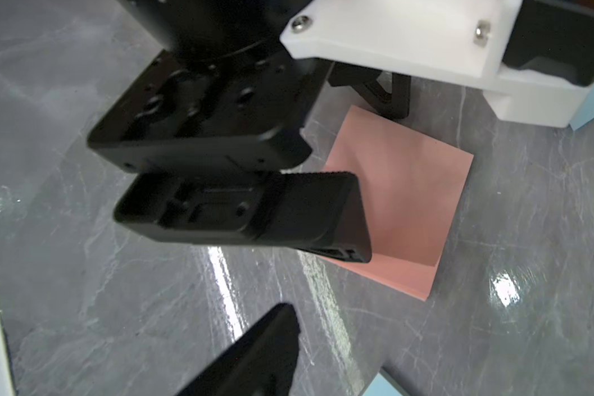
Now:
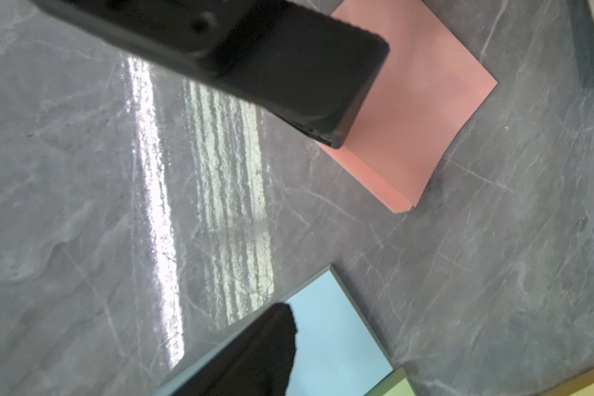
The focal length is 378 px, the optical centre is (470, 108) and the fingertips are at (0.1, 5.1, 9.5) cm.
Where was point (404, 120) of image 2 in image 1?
[416, 219]
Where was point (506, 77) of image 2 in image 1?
[484, 150]
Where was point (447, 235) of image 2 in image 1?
[475, 307]
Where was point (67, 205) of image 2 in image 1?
[170, 381]
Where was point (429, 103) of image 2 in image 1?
[432, 198]
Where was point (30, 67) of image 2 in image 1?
[130, 281]
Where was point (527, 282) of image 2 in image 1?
[566, 328]
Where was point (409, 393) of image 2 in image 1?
out of view
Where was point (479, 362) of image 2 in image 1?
out of view
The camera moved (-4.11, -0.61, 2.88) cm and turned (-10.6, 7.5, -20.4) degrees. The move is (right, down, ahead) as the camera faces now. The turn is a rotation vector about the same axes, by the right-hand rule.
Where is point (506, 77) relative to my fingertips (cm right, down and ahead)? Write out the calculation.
In image 1: (484, 150)
Lens distortion: small
Without the rotation = (484, 150) rotated by (10.6, -7.5, 20.4) degrees = (432, 75)
Disparity in x = 432 − 506 = -74 px
Pixels from centre = 432 − 470 = -38 px
Depth = (focal length × move right − pixels from centre × move ahead) ÷ disparity = (378 × (-4.11) − (-38) × 2.88) ÷ (-74) = (-1553.58 − (-109.44)) ÷ (-74) = -1444.14 ÷ (-74) = 19.5 cm
Right of the camera = (x − centre x) × depth ÷ focal length = (506 − 470) × 19.5 ÷ 378 = 1.9 cm
Down from the camera = (y − centre y) × depth ÷ focal length = (77 − 108) × 19.5 ÷ 378 = -1.6 cm
From the fingertips = (right, down, depth) − fingertips = (1.9, -1.6, 19.5) − (0.1, 5.1, 9.5) = (1.8, -6.7, 10.0) cm
Is that point where the fingertips would close? no
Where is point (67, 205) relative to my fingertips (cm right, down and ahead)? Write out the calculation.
In image 1: (170, 381)
Lens distortion: small, but non-square pixels can throw off triangulation
Depth by eye ≈ 14.3 cm
Right of the camera ≈ -15.3 cm
Down from the camera ≈ 3.5 cm
From the fingertips = (right, down, depth) − fingertips = (-15.3, 3.5, 14.3) − (0.1, 5.1, 9.5) = (-15.4, -1.6, 4.8) cm
Is that point where the fingertips would close? no
